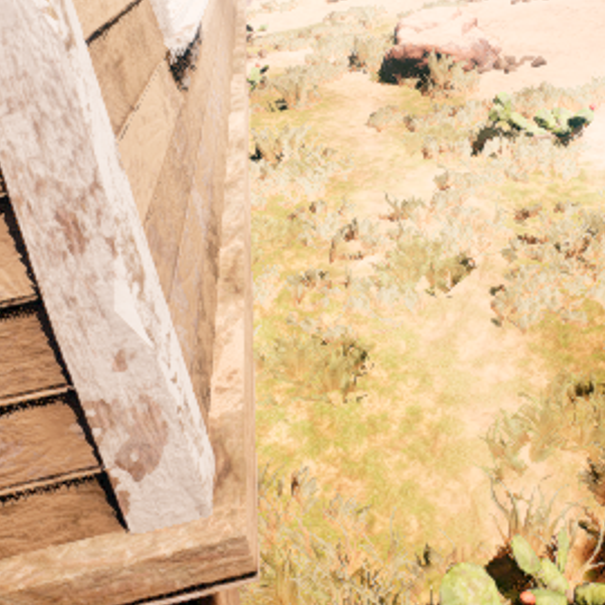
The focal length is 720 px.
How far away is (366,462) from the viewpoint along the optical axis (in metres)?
3.22

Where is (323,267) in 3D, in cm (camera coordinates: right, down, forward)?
(16, -26, 480)

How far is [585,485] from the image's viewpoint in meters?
2.86

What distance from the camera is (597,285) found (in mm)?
3960

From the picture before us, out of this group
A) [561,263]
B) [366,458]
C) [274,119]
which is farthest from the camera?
[274,119]

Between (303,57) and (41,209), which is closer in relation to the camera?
(41,209)

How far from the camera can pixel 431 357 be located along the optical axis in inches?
147

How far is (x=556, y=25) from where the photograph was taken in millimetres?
9772

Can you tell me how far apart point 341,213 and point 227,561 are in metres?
4.02

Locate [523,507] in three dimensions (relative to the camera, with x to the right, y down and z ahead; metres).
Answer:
(0.86, 0.76, 2.86)

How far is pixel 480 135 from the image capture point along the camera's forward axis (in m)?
6.00

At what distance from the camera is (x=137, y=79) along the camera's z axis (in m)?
1.87

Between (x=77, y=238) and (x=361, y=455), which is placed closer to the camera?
(x=77, y=238)

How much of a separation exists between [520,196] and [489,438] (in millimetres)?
2501

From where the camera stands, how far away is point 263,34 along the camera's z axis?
13576 mm

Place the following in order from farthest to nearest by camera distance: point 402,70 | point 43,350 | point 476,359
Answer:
point 402,70
point 476,359
point 43,350

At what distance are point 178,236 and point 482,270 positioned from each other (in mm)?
2756

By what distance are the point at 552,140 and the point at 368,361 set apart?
3044mm

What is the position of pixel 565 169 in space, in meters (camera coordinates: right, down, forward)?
(2.00, -1.02, 5.18)

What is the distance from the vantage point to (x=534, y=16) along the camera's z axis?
10.5 meters

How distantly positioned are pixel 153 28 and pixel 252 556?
1624 millimetres

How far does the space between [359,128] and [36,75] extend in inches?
247
